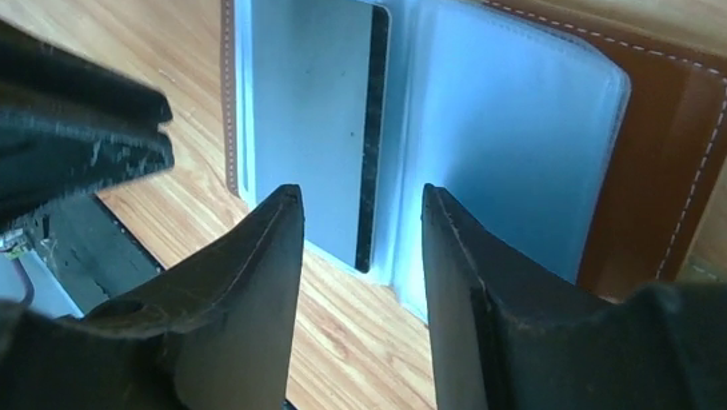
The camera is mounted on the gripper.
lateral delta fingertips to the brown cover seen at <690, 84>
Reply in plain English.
Measured left/right from the fingertips, the brown cover seen at <690, 84> sits 72 mm to the right.
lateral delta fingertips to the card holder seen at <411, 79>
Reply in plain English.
Measured left/right from the fingertips, the card holder seen at <411, 79> sits 19 mm to the right.
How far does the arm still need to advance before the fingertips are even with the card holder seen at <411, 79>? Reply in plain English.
The approach depth from the fingertips to the card holder seen at <411, 79> is about 23 mm.
